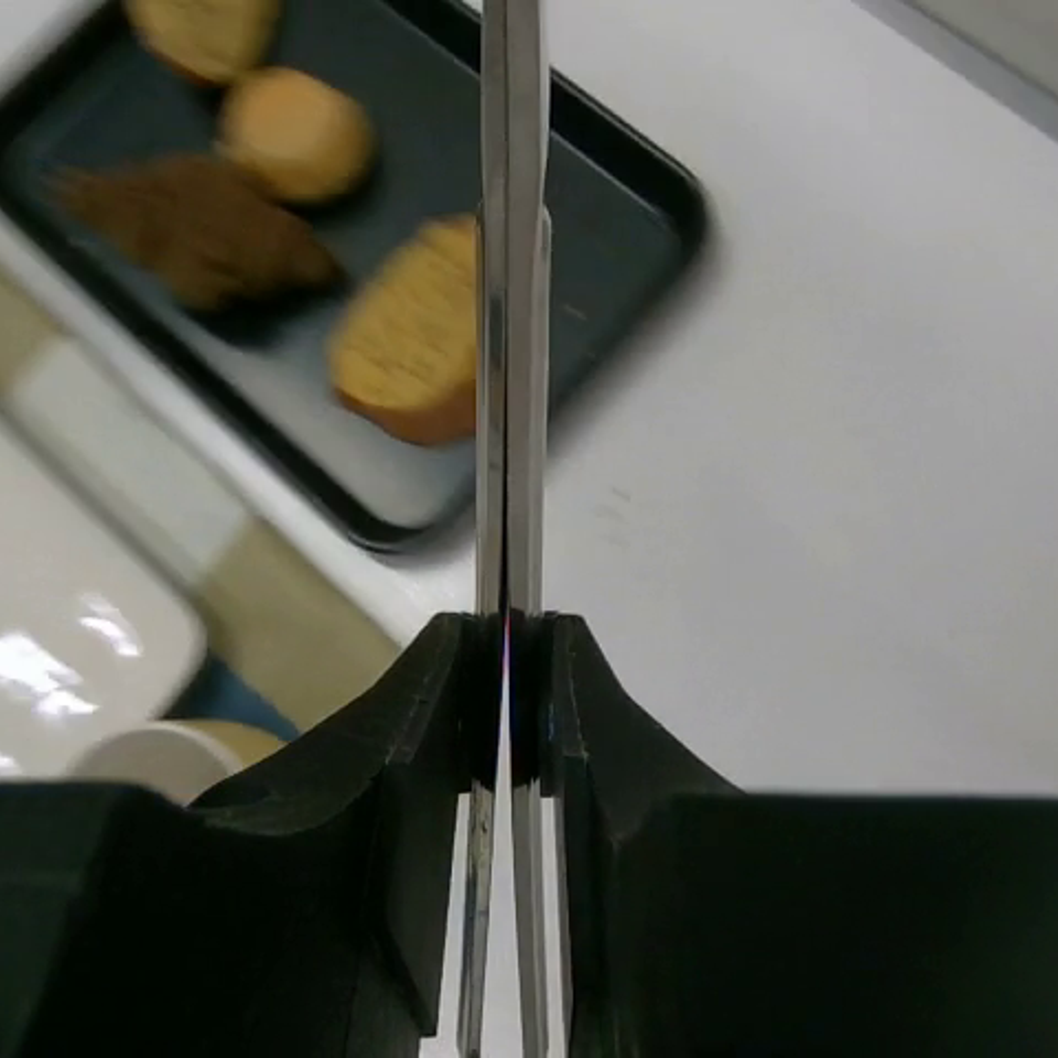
Q1. The spot occupied by the bread at pixel x=296, y=133 is where the black tray at pixel x=100, y=104 needs to end up; what move in the camera's left/right, up/down and forward/back directions gets it there?
1) left by 12cm; down by 4cm; back by 5cm 2) right by 12cm; down by 4cm; back by 5cm 3) right by 12cm; up by 4cm; back by 5cm 4) left by 12cm; up by 4cm; back by 5cm
A1. 2)

Q2. Check this for me: is the bread narrower than 17cm?
1) No 2) Yes
A2. 2)

